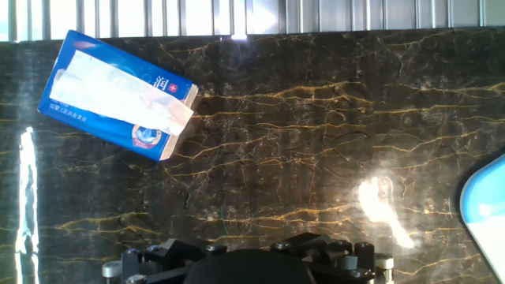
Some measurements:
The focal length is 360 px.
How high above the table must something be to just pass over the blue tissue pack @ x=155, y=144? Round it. about 5cm
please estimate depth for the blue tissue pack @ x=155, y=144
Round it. about 37cm
